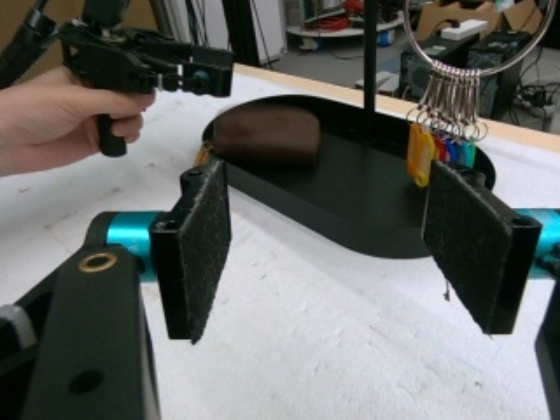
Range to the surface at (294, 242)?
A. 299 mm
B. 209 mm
A.
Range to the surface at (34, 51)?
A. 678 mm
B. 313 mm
B.
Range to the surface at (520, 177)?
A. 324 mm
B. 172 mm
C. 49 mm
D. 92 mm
A.
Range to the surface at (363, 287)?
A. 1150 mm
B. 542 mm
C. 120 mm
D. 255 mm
D.
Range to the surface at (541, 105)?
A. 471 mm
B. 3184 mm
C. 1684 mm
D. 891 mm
C.
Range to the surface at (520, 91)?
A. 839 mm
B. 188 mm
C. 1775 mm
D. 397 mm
C.
